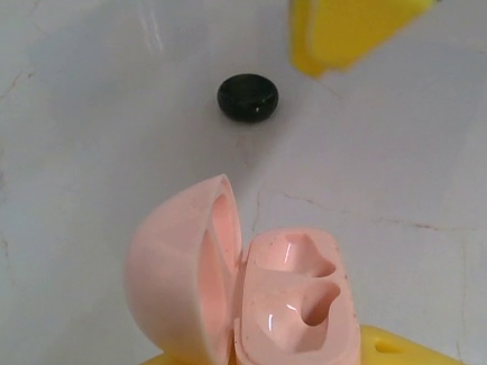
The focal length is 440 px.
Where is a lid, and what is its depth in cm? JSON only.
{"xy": [184, 251], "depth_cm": 6.7}
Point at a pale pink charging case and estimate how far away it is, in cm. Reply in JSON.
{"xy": [194, 292], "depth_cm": 6.2}
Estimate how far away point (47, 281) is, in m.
0.25
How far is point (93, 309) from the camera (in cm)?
23.6
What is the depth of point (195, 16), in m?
0.48
